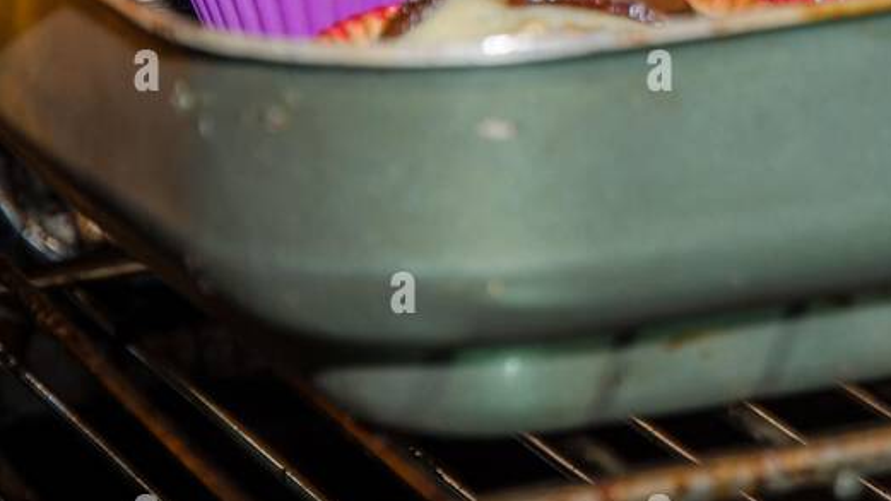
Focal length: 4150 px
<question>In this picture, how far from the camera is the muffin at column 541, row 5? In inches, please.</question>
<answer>25.8 inches</answer>
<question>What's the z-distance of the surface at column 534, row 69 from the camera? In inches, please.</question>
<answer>22.7 inches</answer>
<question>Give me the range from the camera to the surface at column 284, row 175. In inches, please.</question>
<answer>23.0 inches</answer>
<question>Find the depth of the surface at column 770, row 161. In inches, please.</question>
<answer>23.3 inches</answer>
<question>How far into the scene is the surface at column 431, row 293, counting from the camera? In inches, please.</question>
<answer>23.0 inches</answer>
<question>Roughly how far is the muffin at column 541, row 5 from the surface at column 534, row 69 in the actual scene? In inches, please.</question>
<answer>3.1 inches</answer>
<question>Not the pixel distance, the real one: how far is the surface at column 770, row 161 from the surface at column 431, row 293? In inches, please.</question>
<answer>2.0 inches</answer>
